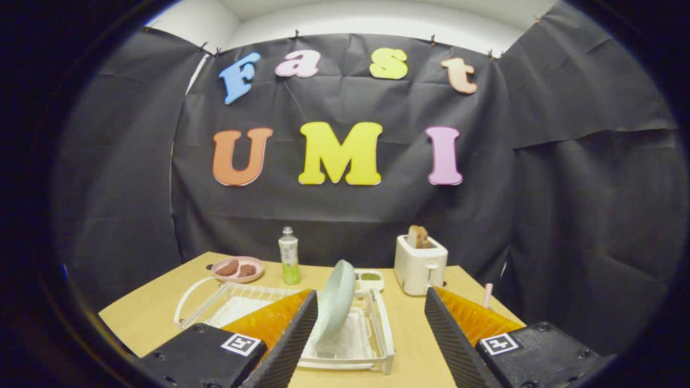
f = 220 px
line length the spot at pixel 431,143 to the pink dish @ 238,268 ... 1.02 m
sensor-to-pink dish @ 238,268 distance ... 0.75 m
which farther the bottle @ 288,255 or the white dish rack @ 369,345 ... The bottle
